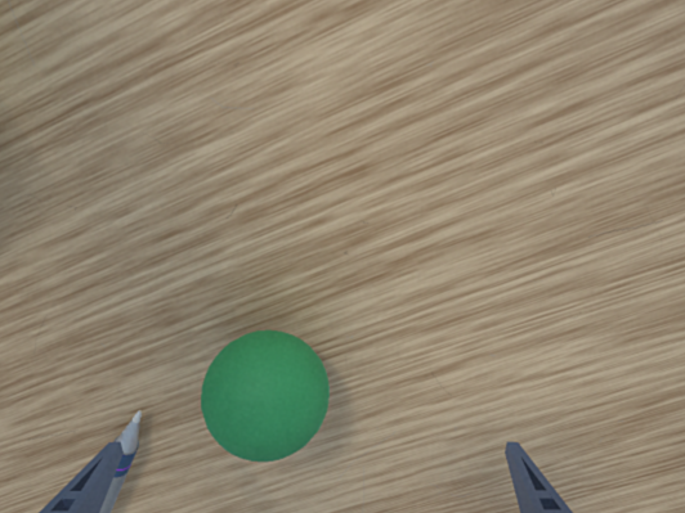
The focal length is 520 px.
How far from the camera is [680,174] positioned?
0.480ft

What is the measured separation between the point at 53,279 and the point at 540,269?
0.157 m

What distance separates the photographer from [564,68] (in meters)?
0.134

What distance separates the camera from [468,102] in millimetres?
139

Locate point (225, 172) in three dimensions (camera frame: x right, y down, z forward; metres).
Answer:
(-0.034, -0.025, 0.151)

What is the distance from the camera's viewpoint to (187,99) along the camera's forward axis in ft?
0.464

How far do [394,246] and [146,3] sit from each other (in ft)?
0.310

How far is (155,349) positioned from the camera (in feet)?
0.604

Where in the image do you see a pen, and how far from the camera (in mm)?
(129, 448), 197 mm

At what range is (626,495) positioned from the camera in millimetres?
214

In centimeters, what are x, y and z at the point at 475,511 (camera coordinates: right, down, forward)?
(5.7, 10.8, 22.2)

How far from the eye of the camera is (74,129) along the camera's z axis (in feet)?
0.481

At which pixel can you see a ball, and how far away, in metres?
(265, 396), 0.146 metres

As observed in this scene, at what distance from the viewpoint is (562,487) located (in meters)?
0.213
